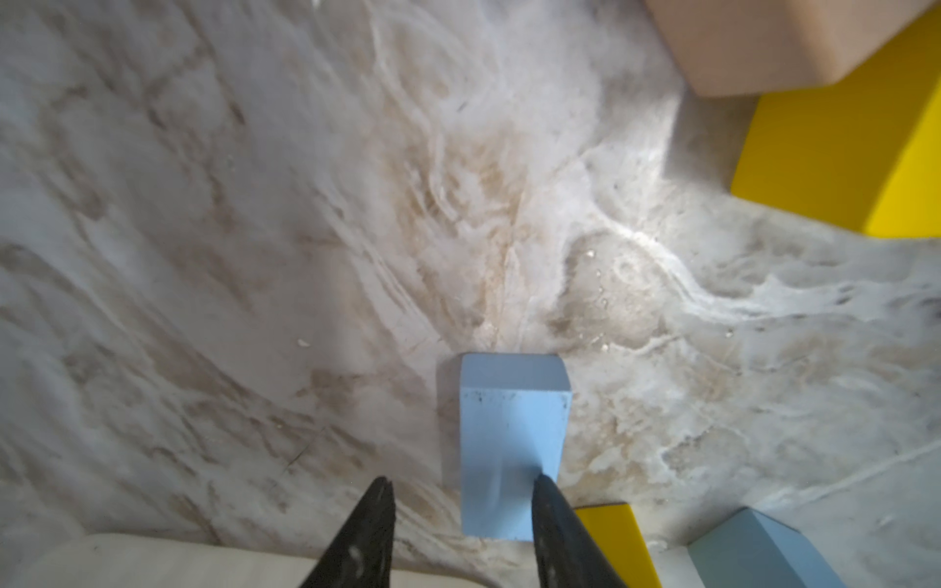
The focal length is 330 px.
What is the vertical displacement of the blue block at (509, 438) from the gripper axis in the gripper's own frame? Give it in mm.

18 up

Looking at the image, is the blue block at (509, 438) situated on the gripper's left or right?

right

